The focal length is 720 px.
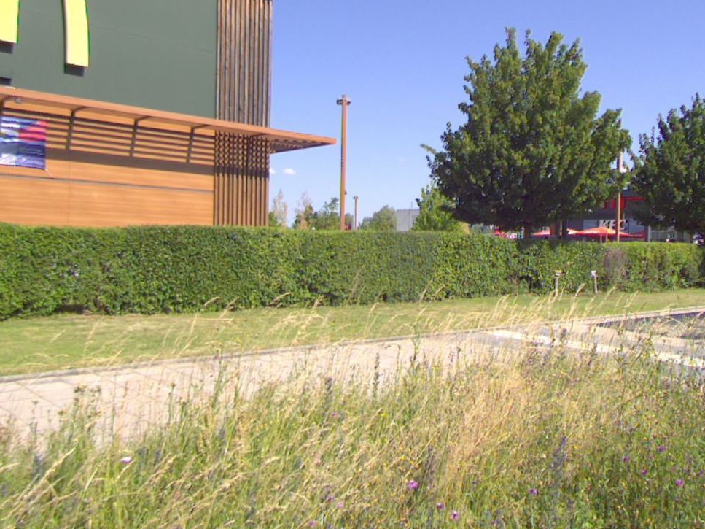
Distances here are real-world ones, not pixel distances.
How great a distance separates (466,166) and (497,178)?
33.4 inches

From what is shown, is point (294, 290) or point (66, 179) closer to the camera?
point (294, 290)

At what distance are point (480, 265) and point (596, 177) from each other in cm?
361

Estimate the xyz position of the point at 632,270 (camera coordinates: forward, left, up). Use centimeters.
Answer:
(2082, -822, -16)

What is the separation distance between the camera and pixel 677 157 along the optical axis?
2362cm

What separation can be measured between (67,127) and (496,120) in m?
10.3

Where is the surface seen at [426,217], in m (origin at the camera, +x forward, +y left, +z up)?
(43.00, -4.45, 2.71)

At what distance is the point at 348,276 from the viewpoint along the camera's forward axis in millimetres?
13913

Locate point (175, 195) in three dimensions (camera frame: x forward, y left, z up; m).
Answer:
(18.21, 4.37, 1.64)

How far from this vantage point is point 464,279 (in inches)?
637

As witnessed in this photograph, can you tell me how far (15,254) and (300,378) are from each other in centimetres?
541

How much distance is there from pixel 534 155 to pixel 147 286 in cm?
956

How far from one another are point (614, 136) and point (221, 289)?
10922 millimetres

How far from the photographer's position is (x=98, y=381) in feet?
22.2

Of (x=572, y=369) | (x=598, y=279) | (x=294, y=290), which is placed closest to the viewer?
(x=572, y=369)

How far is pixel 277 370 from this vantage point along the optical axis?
293 inches

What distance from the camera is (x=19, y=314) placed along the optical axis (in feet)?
34.5

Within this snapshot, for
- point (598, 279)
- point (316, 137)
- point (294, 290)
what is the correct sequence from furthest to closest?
1. point (316, 137)
2. point (598, 279)
3. point (294, 290)

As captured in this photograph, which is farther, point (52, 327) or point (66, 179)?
point (66, 179)

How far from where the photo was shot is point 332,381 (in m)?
6.93

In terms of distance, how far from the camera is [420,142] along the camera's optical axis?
797 inches

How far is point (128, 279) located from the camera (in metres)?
11.3

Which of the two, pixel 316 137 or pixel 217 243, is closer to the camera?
pixel 217 243
